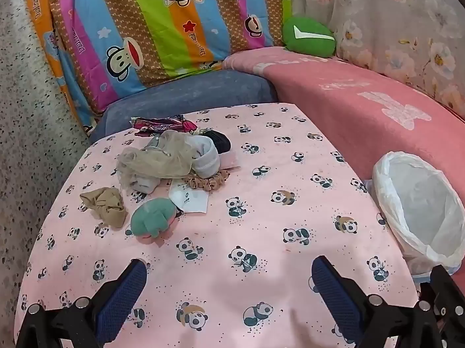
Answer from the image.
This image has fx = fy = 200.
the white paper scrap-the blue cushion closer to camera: the white paper scrap
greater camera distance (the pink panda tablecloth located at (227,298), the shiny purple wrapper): the shiny purple wrapper
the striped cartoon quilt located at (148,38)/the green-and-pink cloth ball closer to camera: the green-and-pink cloth ball
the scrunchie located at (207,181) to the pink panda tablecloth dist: 6.8in
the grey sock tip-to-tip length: 2.6in
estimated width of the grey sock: 1.4in
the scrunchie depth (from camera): 12.1in
